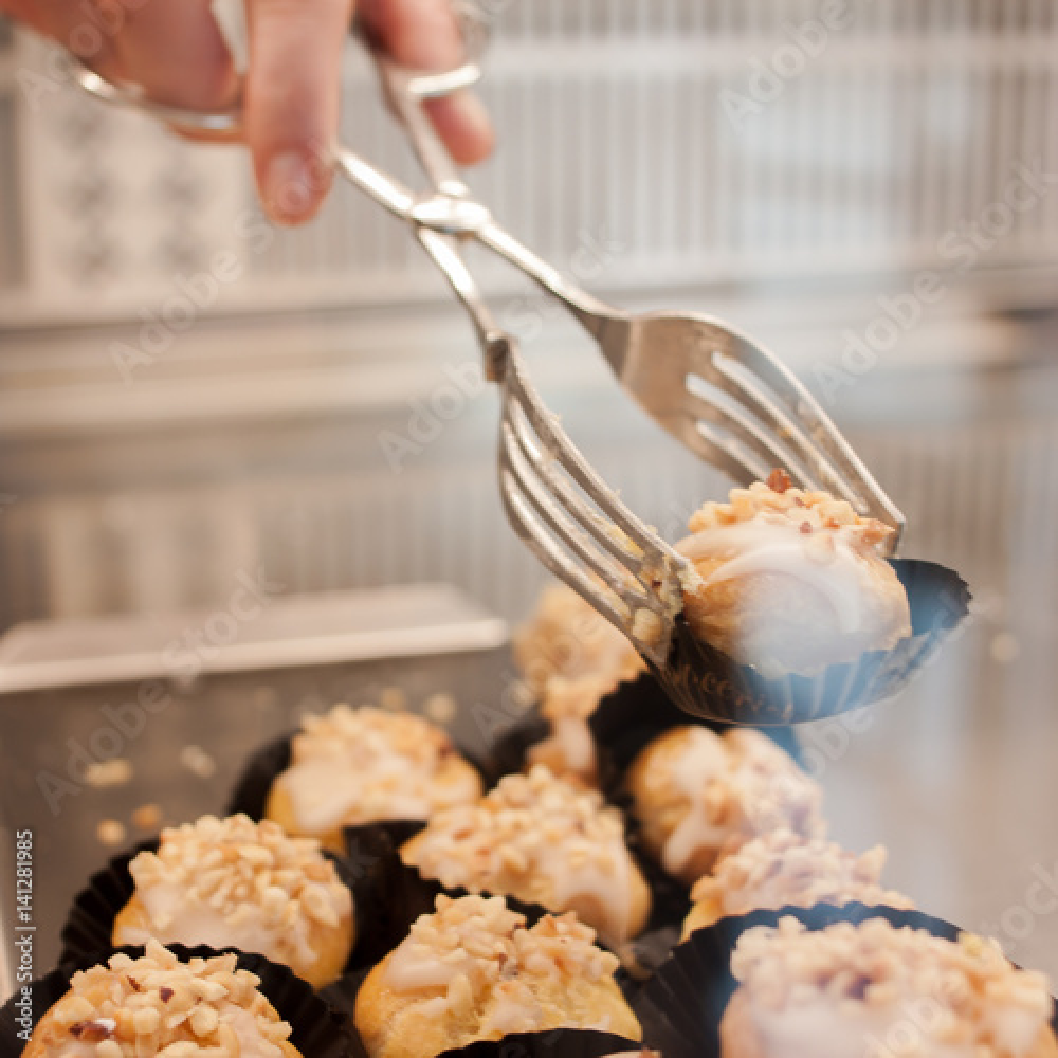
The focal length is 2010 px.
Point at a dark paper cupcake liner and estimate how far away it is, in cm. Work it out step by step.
Pixel: (834, 682)
Endpoints: (678, 703), (965, 614)
Apparent span = sqrt((965 - 678)**2 + (703 - 614)**2) = 300 px
Physical span ~ 5.3 cm
Depth = focal length * physical span / apparent span = 2010 * 5.3 / 300 = 35.5 cm
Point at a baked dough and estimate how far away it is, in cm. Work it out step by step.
Pixel: (540, 851)
Endpoints: (430, 822), (646, 883)
Apparent span = sqrt((646 - 430)**2 + (883 - 822)**2) = 224 px
Physical span ~ 4.8 cm
Depth = focal length * physical span / apparent span = 2010 * 4.8 / 224 = 43.1 cm
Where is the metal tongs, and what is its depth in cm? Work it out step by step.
Pixel: (640, 356)
Endpoints: (87, 70), (894, 546)
Apparent span = sqrt((894 - 87)**2 + (546 - 70)**2) = 937 px
Physical span ~ 18.5 cm
Depth = focal length * physical span / apparent span = 2010 * 18.5 / 937 = 39.7 cm
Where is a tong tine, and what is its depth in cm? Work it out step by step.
Pixel: (587, 477)
Endpoints: (506, 373), (657, 566)
Apparent span = sqrt((657 - 506)**2 + (566 - 373)**2) = 245 px
Physical span ~ 4.4 cm
Depth = focal length * physical span / apparent span = 2010 * 4.4 / 245 = 36.1 cm
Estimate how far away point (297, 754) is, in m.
0.501
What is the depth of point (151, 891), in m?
0.411
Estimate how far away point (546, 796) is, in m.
0.453
